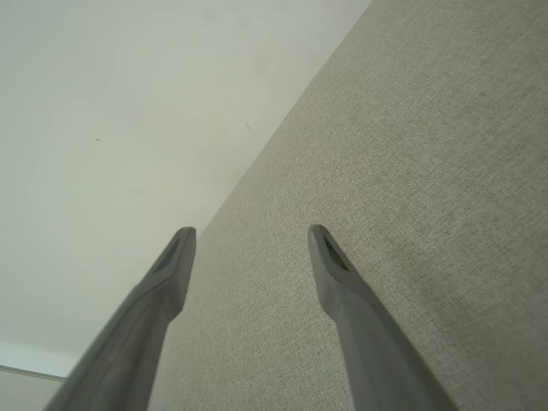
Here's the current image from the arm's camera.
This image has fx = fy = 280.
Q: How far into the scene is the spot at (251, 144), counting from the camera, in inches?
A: 24.0 in.
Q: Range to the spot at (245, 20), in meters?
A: 0.488 m.
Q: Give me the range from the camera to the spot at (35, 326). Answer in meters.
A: 0.882 m.
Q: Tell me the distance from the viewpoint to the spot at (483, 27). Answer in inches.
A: 6.9 in.
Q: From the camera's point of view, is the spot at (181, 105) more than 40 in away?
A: No.
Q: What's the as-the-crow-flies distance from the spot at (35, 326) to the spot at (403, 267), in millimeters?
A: 1219 mm.
